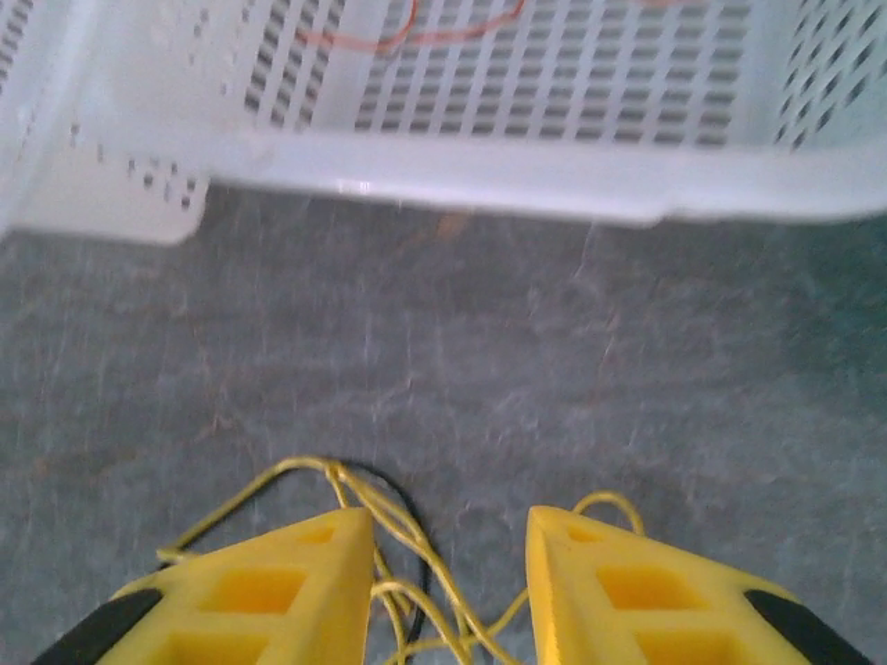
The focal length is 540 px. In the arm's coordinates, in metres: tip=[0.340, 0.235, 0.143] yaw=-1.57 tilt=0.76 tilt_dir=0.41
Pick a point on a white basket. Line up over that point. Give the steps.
White basket: at (627, 111)
Spot straight below the gripper: (566, 489)
Gap right in the picture ≈ 0.034 m
Gap up in the picture ≈ 0.152 m
Picture right, in the arm's axes = (cos(yaw), sin(yaw)) = (cos(-1.57), sin(-1.57)) = (0.001, -1.000)
Picture up, in the arm's axes = (-sin(yaw), cos(yaw)) = (1.000, 0.001)
Move = gap right · picture right + gap up · picture up = 0.034 · (0.001, -1.000) + 0.152 · (1.000, 0.001) = (0.152, -0.034) m
New position = tip + move = (0.340, 0.235) + (0.152, -0.034) = (0.492, 0.201) m
Distance to move = √(0.152² + (-0.034)²) = 0.156 m
Already lined up (within 0.02 m)? 0.156 ≥ 0.02, so no
